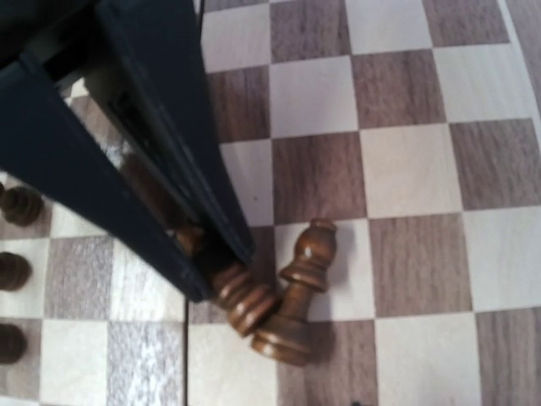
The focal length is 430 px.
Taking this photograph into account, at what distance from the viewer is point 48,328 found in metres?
0.14

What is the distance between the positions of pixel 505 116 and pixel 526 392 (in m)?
0.09

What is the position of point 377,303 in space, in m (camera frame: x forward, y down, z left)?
(0.125, 0.030, -0.033)

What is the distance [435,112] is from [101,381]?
14.5 centimetres

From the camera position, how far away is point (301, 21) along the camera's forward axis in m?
0.16

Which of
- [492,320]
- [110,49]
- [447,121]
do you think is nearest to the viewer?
[110,49]

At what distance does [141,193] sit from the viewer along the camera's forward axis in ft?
0.50

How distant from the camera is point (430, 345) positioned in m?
0.12

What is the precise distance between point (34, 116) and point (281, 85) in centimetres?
9.4

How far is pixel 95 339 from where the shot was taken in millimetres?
140

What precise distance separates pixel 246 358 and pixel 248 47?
112mm

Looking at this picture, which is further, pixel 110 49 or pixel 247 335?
pixel 247 335

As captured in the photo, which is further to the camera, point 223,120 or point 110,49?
point 223,120

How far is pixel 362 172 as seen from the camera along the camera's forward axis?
13.7 cm

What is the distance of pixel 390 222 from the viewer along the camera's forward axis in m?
0.13

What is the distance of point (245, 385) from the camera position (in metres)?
0.12

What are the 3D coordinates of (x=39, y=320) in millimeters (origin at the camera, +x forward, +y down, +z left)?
(147, 44, 85)

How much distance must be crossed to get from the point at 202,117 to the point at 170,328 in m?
0.07

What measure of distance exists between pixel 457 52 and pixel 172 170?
10.8cm

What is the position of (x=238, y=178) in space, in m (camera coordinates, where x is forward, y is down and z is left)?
(0.145, -0.008, 0.009)

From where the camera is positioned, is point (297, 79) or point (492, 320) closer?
point (492, 320)

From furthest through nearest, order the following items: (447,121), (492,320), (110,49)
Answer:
(447,121), (492,320), (110,49)

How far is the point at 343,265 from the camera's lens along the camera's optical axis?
0.426 ft
